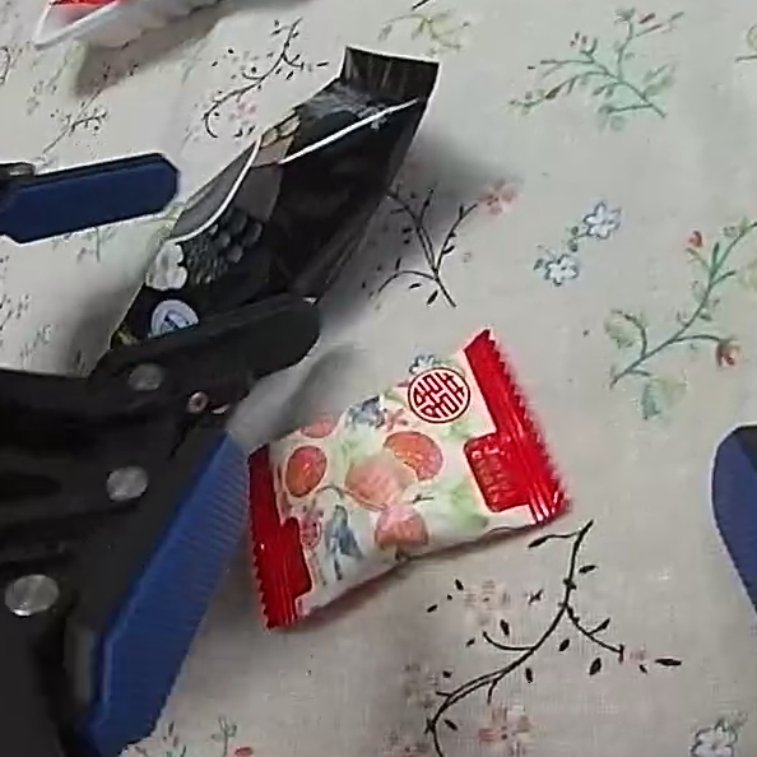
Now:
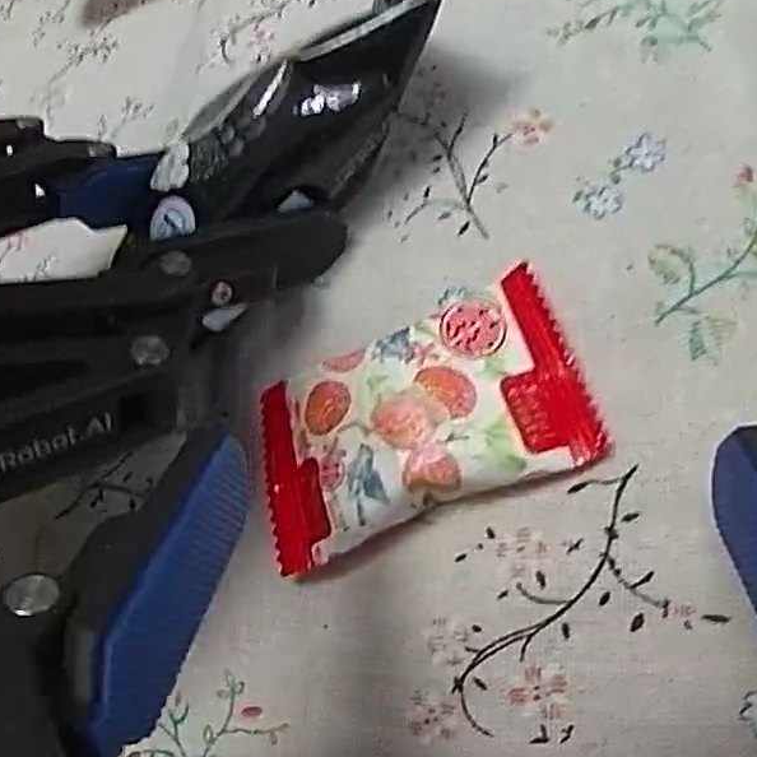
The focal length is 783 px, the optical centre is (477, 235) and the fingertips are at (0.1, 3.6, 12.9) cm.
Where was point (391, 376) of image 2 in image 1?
[362, 441]
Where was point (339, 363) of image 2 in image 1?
[315, 430]
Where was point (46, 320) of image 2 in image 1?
[34, 417]
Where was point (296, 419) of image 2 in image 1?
[278, 482]
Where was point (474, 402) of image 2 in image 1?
[440, 464]
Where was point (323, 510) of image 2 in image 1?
[303, 566]
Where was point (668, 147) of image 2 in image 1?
[623, 214]
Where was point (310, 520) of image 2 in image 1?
[292, 576]
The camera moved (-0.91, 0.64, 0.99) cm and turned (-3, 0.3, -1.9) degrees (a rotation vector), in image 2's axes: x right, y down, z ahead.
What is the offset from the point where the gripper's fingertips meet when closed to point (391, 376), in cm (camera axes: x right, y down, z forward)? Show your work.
Match in image 1: (362, 441)
Lens distortion: small
Without the rotation = (362, 441) rotated by (3, -0.3, 1.9) degrees = (353, 394)
Parallax in x = 353 - 391 = -38 px
Pixels from centre = 353 - 477 = -124 px
Depth = (focal length * move right - pixels from centre * move ahead) / parallax = (783 * (-0.91) - (-124) * 0.99) / (-38) = (-712.53 - (-122.76)) / (-38) = -589.77 / (-38) = 15.5 cm
Right of the camera = (x - centre x) * depth / focal length = (391 - 477) * 15.5 / 783 = -1.7 cm
Down from the camera = (y - centre y) * depth / focal length = (376 - 235) * 15.5 / 783 = 2.8 cm
From the fingertips = (right, down, depth) - fingertips = (-1.7, 2.8, 15.5) - (0.1, 3.6, 12.9) = (-1.8, -0.8, 2.6) cm
Between the fingers? no
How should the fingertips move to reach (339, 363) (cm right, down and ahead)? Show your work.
Match in image 1: (315, 430)
Lens distortion: too large to triangulate
Depth: about 15.8 cm
Right of the camera = (x - centre x) * depth / focal length = (339 - 477) * 15.8 / 783 = -2.8 cm
Down from the camera = (y - centre y) * depth / focal length = (363 - 235) * 15.8 / 783 = 2.6 cm
From the fingertips = (right, down, depth) - fingertips = (-2.8, 2.6, 15.8) - (0.1, 3.6, 12.9) = (-2.9, -1.0, 2.9) cm
Between the fingers? no
